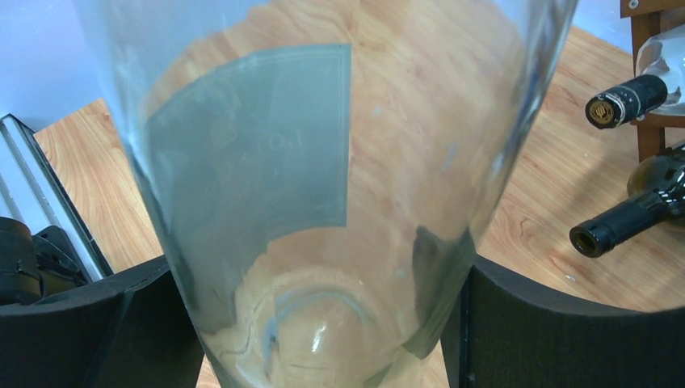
> So how far away from us is the point at <569, 251> in this picture? (in mm)
367
> Identify the one closer to the camera: the point at <75, 29> or the point at <489, 272>.
point at <489, 272>
> How far away does the point at <619, 239> sit from the point where this was shot? (in mm)
283
> Is the point at <49, 128> at less than 900 millimetres from the camera? (Y/N)
Y
> In terms of distance from the camera, does the point at <174, 314> exceed the point at <502, 221>? (Y/N)
N
